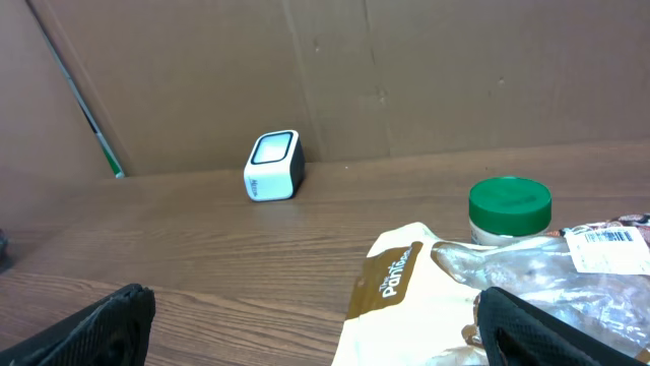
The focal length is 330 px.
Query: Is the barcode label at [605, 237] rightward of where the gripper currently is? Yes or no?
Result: yes
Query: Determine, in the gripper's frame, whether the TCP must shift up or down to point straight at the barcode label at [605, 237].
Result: down
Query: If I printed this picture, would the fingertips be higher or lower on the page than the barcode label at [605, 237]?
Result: lower
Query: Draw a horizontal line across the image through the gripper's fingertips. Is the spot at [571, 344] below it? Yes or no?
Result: yes
